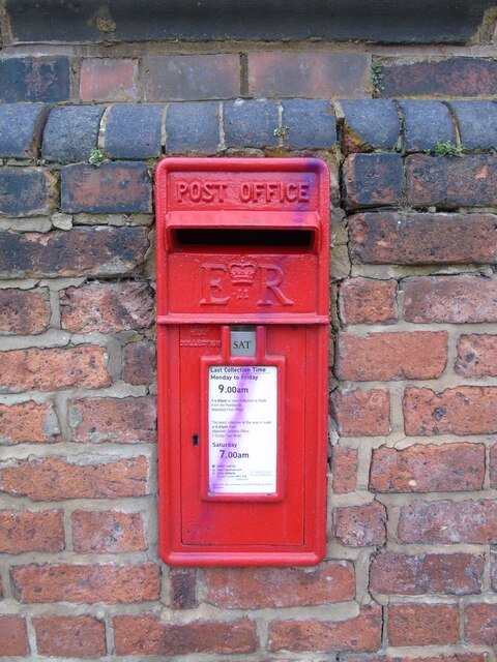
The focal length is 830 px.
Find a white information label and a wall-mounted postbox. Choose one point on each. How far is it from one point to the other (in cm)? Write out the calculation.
White information label: at (242, 429), depth ~ 122.2 cm
Wall-mounted postbox: at (243, 360), depth ~ 119.2 cm
Difference in the image plane ~ 10.3 cm
Depth difference = 122.2 - 119.2 = 3.0 cm
Total distance = sqrt(difference in the image plane**2 + depth difference**2) = sqrt(10.3**2 + 3.0**2) = 10.7 cm
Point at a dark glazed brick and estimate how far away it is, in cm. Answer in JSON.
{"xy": [192, 77], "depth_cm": 130.1}
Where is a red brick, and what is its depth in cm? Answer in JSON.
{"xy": [280, 585], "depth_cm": 128.6}
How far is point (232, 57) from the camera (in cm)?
130.0
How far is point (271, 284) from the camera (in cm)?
117.5
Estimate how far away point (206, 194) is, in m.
1.16
